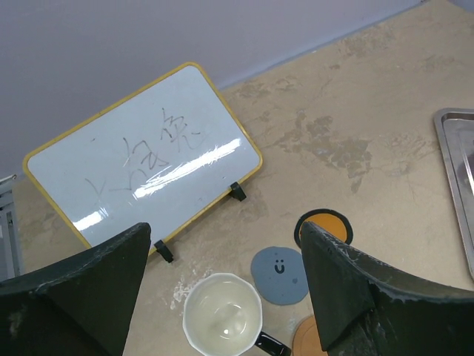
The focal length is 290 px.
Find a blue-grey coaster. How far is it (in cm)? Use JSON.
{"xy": [277, 268], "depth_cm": 43.0}
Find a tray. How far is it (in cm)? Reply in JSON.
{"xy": [453, 122], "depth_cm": 54.6}
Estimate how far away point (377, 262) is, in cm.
9.2
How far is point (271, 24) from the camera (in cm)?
59.6
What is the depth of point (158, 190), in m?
0.438
